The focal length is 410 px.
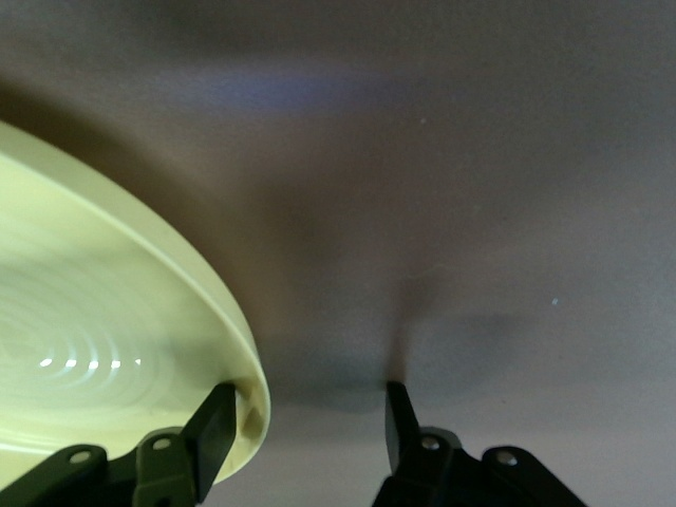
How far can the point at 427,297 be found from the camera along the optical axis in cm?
12.4

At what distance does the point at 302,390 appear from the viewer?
0.513 ft

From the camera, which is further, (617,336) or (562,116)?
(617,336)

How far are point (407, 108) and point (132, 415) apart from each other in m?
0.153

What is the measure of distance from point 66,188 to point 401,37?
75 millimetres

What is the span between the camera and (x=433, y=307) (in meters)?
0.127

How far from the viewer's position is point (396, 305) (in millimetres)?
127

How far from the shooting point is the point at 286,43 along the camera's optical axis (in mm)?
81

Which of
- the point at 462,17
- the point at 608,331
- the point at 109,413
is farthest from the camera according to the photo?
the point at 109,413

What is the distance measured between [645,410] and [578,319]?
68 millimetres

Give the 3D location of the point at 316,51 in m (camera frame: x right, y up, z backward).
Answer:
(-0.005, 0.041, -0.082)

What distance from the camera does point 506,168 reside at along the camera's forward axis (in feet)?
0.319

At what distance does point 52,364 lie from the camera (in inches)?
5.51

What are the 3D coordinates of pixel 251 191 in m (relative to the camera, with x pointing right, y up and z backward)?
(-0.022, 0.016, -0.103)

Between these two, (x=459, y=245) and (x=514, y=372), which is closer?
(x=459, y=245)

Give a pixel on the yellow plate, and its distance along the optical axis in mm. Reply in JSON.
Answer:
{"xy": [95, 349], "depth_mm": 134}

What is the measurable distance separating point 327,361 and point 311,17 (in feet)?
0.350

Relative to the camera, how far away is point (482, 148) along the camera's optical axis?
9.4 centimetres
